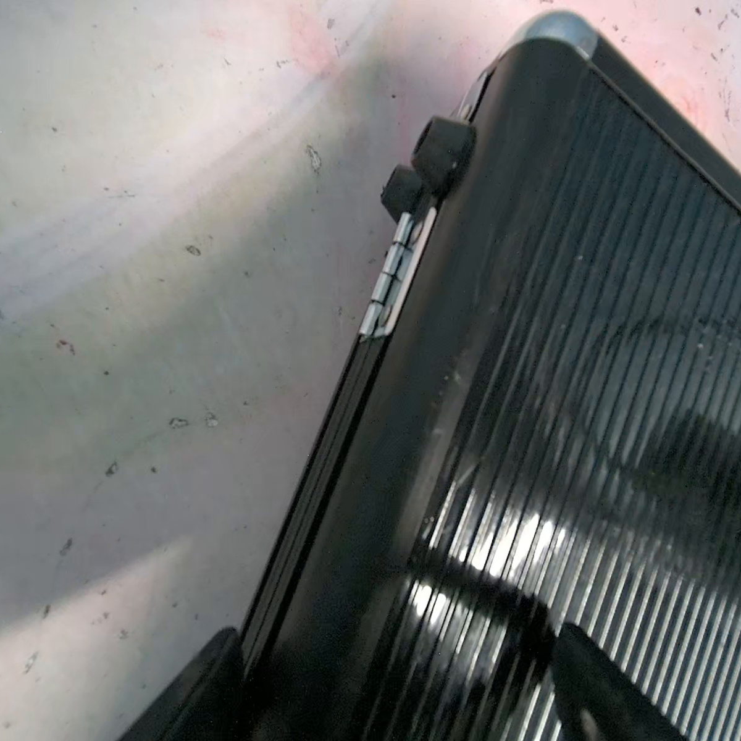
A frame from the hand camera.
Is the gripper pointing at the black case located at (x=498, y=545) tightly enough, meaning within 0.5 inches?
no
